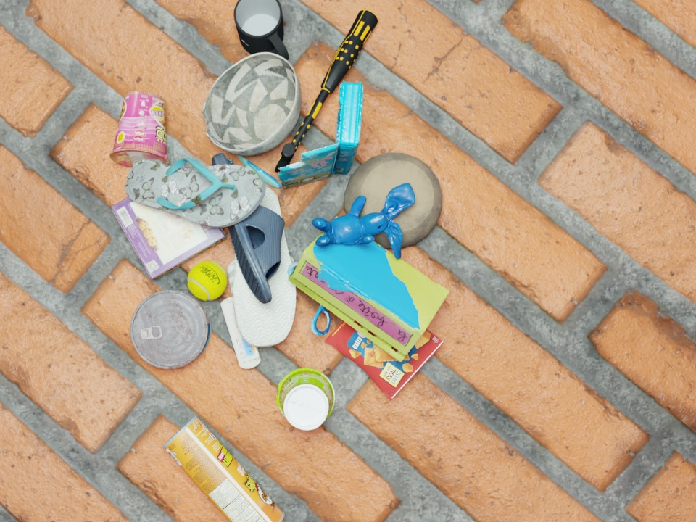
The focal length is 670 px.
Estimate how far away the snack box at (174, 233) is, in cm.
112.7
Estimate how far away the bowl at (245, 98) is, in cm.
109.6
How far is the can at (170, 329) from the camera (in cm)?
111.7
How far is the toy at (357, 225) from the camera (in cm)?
101.5
